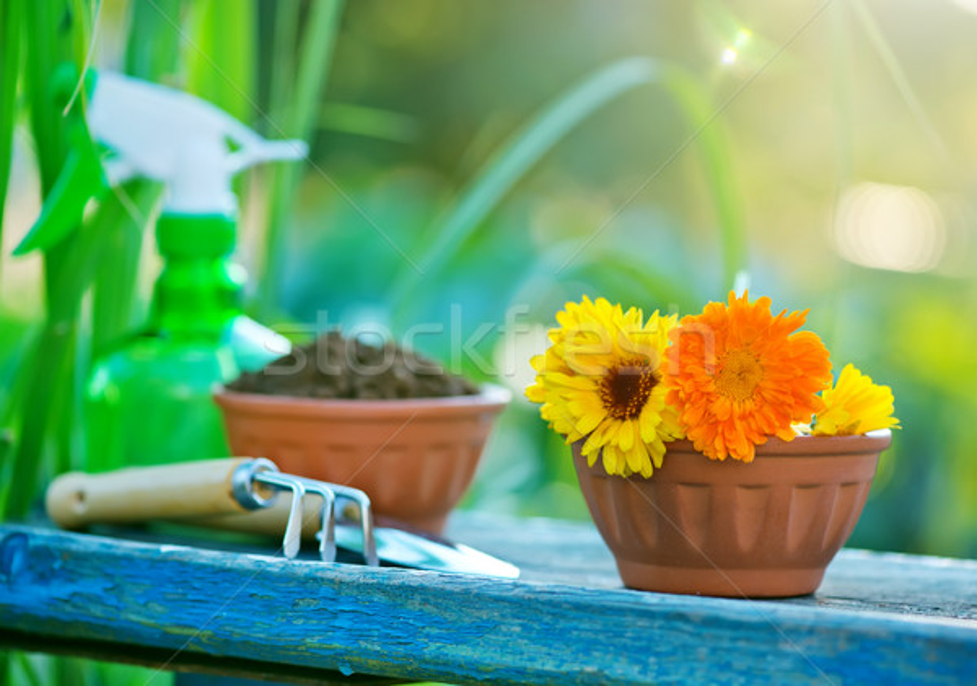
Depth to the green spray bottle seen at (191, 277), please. The depth is 87.5 centimeters.
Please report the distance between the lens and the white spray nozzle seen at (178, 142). About 87.9 centimeters.
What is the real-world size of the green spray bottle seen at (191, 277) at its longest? I'd guess 19.3 centimeters.
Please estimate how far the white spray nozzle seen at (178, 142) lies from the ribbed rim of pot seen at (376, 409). 19.4 centimeters or so.
